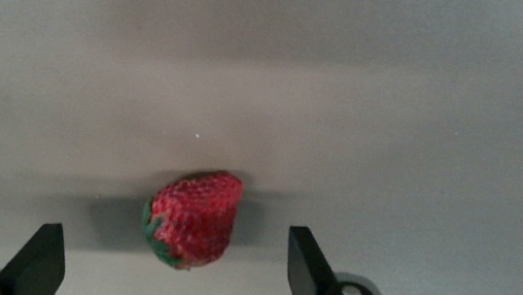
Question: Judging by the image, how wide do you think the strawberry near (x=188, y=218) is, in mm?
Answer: 34 mm

